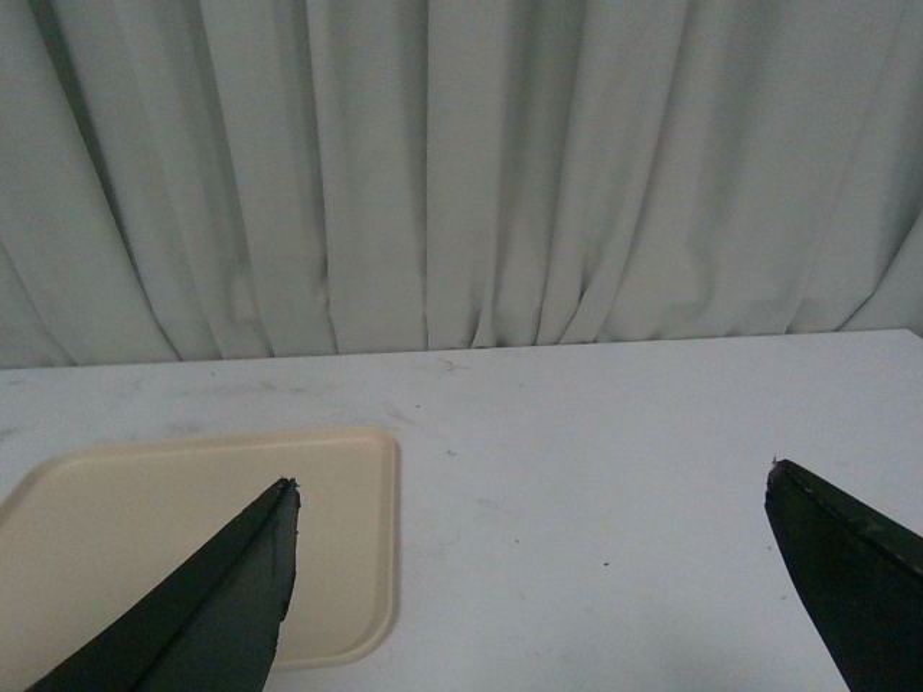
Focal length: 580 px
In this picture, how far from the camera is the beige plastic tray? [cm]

43.0 cm.

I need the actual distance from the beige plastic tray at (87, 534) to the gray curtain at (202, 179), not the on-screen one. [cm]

30.7 cm.

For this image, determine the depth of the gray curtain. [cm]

50.9 cm.

